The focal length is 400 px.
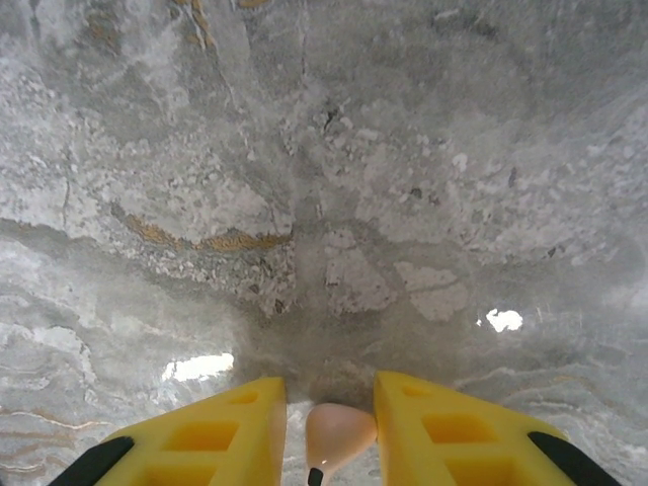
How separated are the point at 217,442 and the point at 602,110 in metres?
0.09

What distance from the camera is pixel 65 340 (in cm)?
9.8

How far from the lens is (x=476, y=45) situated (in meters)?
0.07

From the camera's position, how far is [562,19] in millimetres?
68

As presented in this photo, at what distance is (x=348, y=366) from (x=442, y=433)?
0.03 meters

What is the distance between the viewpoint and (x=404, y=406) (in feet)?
0.24

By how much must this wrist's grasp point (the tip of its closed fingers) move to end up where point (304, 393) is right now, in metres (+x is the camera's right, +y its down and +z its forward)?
(-0.006, 0.001, 0.002)

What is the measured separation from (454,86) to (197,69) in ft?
0.16

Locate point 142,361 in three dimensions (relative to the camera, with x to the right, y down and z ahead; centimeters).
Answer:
(-4.6, 3.0, 9.8)

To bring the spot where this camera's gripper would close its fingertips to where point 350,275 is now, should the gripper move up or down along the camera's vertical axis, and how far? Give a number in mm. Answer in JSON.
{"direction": "up", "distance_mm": 28}

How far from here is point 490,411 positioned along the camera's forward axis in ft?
0.23

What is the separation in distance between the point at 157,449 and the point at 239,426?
0.53 inches

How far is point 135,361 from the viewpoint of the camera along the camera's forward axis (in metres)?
0.10

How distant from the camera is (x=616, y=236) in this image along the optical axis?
0.255ft

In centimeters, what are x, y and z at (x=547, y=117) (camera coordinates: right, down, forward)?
(4.1, -2.3, 7.3)

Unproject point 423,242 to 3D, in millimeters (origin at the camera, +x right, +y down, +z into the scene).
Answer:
(20, 0, 82)

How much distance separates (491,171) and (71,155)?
0.09 meters

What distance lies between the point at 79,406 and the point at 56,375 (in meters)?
0.01

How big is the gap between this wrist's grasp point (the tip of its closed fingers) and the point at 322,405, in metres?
0.003

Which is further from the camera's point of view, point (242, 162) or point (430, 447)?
point (242, 162)

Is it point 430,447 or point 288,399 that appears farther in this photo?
point 288,399

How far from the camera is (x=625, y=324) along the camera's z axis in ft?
0.27

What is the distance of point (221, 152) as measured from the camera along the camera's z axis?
8.0cm

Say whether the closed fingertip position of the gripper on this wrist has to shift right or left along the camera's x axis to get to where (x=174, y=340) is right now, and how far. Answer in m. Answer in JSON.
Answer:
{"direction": "left", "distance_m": 0.037}
